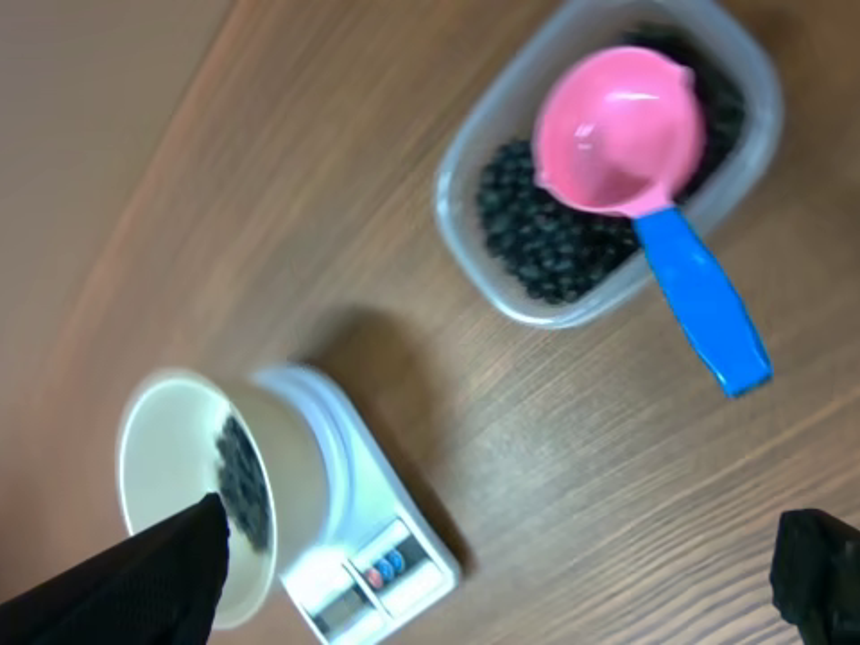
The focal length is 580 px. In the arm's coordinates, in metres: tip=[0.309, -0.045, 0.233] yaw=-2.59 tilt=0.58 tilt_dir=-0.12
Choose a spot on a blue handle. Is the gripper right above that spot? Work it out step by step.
Blue handle: at (708, 310)
Spot straight below the gripper: (721, 354)
Offset right in the image ≈ 0.006 m (measured in the arm's xy plane; from this camera angle, the point appears left of the landing spot)
Offset up in the image ≈ 0.028 m
Image right, in the arm's axes = (cos(yaw), sin(yaw)) = (cos(-2.59), sin(-2.59)) = (-0.852, -0.524)
Image up, in the arm's axes = (-sin(yaw), cos(yaw)) = (0.524, -0.852)
Move = offset right · image right + offset up · image up = 0.006 · (-0.852, -0.524) + 0.028 · (0.524, -0.852) = (0.010, -0.027) m
New position = tip + move = (0.309, -0.045) + (0.010, -0.027) = (0.319, -0.072) m
Length of the move = √(0.010² + (-0.027)²) = 0.029 m
Lined up (within 0.02 m)? 0.029 ≥ 0.02, so no
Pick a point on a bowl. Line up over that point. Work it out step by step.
Bowl: at (183, 404)
Spot straight below the gripper: (721, 354)
Offset right in the image ≈ -0.360 m
Offset up in the image ≈ -0.053 m
Image right, in the arm's axes = (cos(yaw), sin(yaw)) = (cos(-2.59), sin(-2.59)) = (-0.852, -0.524)
Image up, in the arm's axes = (-sin(yaw), cos(yaw)) = (0.524, -0.852)
Move = offset right · image right + offset up · image up = -0.360 · (-0.852, -0.524) + (-0.053) · (0.524, -0.852) = (0.279, 0.234) m
New position = tip + move = (0.309, -0.045) + (0.279, 0.234) = (0.588, 0.189) m
Length of the move = √(0.279² + 0.234²) = 0.364 m
Lined up to begin with (within 0.02 m)? 0.364 ≥ 0.02, so no
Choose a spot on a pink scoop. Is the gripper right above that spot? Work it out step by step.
Pink scoop: at (617, 140)
Spot straight below the gripper: (721, 354)
Offset right in the image ≈ -0.041 m
Offset up in the image ≈ 0.105 m
Image right, in the arm's axes = (cos(yaw), sin(yaw)) = (cos(-2.59), sin(-2.59)) = (-0.852, -0.524)
Image up, in the arm's axes = (-sin(yaw), cos(yaw)) = (0.524, -0.852)
Move = offset right · image right + offset up · image up = -0.041 · (-0.852, -0.524) + 0.105 · (0.524, -0.852) = (0.090, -0.068) m
New position = tip + move = (0.309, -0.045) + (0.090, -0.068) = (0.399, -0.113) m
Length of the move = √(0.090² + (-0.068)²) = 0.113 m
Lined up (within 0.02 m)? 0.113 ≥ 0.02, so no
